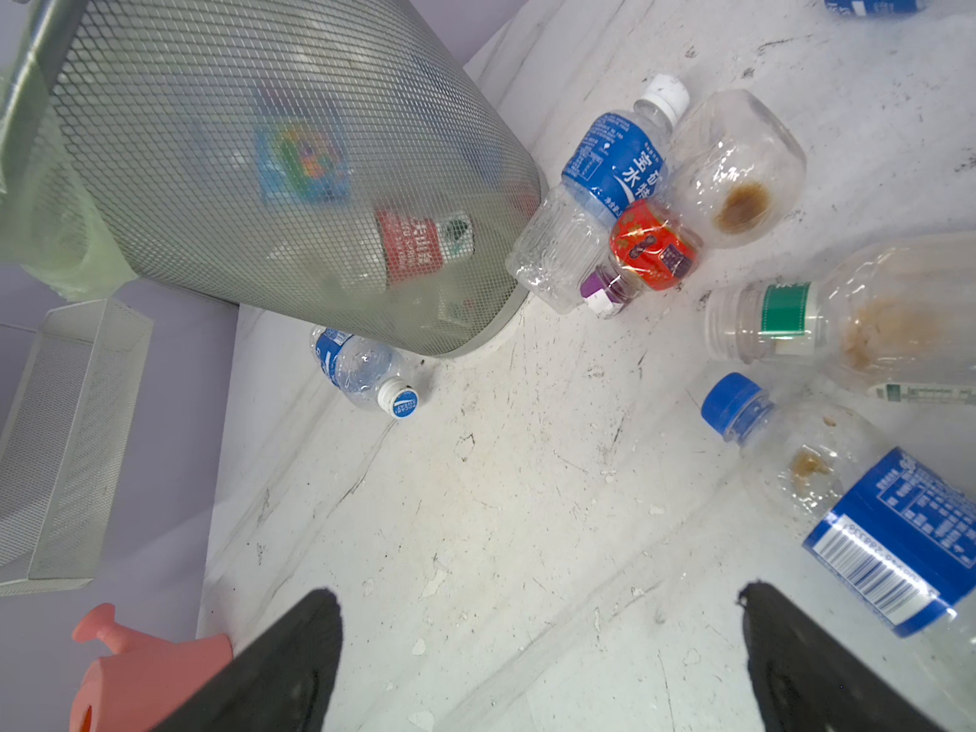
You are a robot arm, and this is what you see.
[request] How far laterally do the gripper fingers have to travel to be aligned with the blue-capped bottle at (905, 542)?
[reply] right 13.6 centimeters
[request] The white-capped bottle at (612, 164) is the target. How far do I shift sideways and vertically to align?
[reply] right 5.3 centimeters, up 7.2 centimeters
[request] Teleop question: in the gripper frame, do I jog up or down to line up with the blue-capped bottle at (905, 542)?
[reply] down
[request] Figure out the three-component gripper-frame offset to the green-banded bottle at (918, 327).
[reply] right 16.1 centimeters, up 2.1 centimeters, forward 10.0 centimeters
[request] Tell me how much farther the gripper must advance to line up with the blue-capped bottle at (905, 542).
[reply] 4.7 centimeters
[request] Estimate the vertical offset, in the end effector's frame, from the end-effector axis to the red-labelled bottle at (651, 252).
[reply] up 2.8 centimeters
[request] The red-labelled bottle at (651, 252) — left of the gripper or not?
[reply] no
